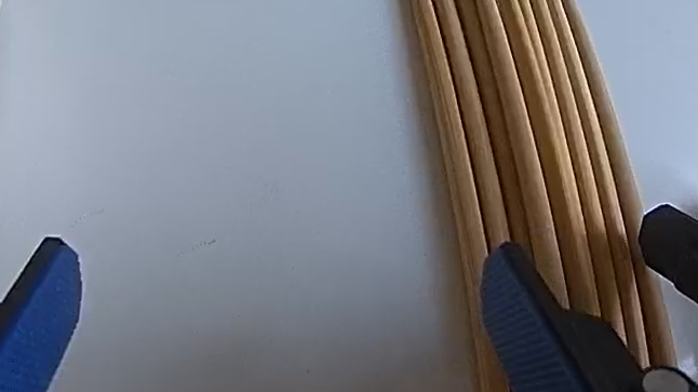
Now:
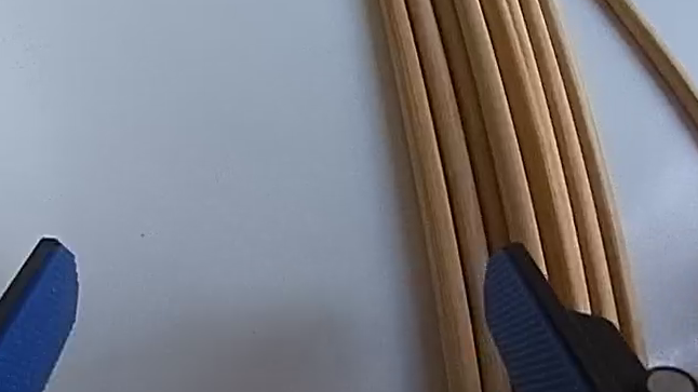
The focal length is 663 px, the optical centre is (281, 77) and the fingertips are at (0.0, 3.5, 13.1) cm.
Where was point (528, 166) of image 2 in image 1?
[549, 185]
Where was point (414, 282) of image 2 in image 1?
[450, 289]
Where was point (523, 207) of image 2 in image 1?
[544, 221]
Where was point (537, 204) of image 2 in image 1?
[556, 217]
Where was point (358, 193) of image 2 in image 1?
[400, 208]
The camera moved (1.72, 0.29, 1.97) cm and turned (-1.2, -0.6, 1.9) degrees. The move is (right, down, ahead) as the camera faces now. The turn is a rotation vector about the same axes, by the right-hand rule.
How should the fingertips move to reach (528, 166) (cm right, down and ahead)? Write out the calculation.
Same point in image 1: (549, 185)
Lens distortion: too large to triangulate
Depth ≈ 15.7 cm
Right of the camera ≈ 6.2 cm
Down from the camera ≈ 2.2 cm
Offset = (right, down, depth) − fingertips = (6.2, 2.2, 15.7) − (0.0, 3.5, 13.1) = (6.2, -1.3, 2.6) cm
Between the fingers? no
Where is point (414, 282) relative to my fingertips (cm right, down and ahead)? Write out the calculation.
Same point in image 1: (450, 289)
Lens distortion: too large to triangulate
Depth ≈ 14.5 cm
Right of the camera ≈ 3.0 cm
Down from the camera ≈ 4.7 cm
Offset = (right, down, depth) − fingertips = (3.0, 4.7, 14.5) − (0.0, 3.5, 13.1) = (3.0, 1.2, 1.4) cm
Between the fingers? maybe
